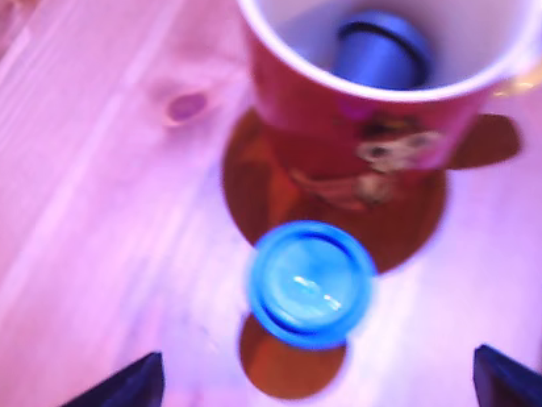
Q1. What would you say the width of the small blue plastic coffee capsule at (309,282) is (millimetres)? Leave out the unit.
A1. 32

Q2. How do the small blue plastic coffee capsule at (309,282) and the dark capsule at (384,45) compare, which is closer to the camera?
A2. small blue plastic coffee capsule

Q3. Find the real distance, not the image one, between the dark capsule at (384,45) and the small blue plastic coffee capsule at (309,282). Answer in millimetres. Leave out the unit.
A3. 89

